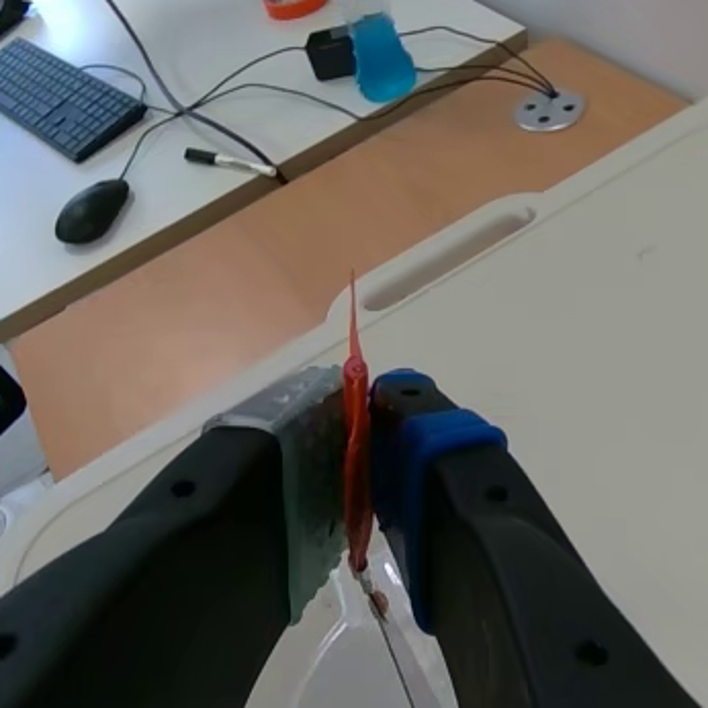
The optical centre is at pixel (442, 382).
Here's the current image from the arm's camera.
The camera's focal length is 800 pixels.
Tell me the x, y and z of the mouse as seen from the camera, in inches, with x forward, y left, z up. (34.8, 15.4, 7.2)
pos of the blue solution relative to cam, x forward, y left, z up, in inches (36.7, 2.5, 14.4)
